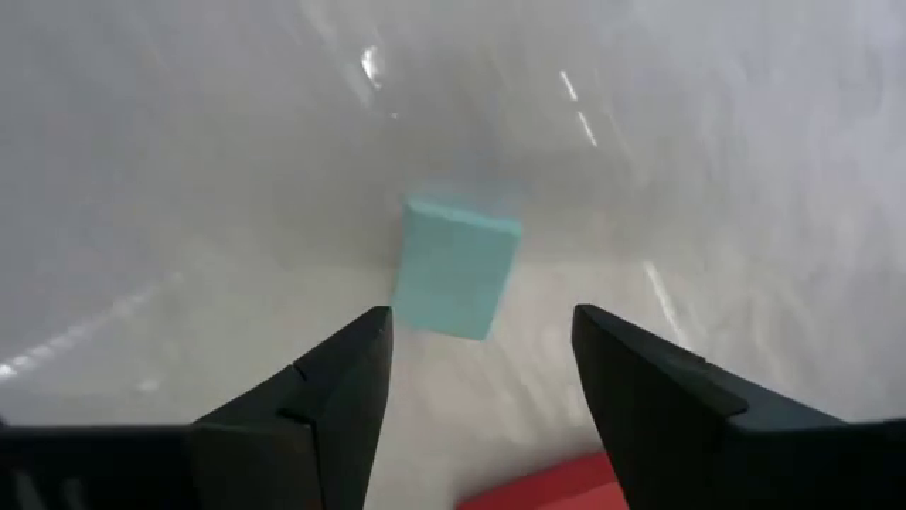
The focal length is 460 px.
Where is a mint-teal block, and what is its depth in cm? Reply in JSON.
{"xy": [453, 267], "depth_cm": 13.2}
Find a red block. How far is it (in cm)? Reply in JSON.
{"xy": [552, 489], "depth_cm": 15.1}
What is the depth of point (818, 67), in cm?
12.3
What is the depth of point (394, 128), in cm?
12.8
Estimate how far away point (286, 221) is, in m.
0.14
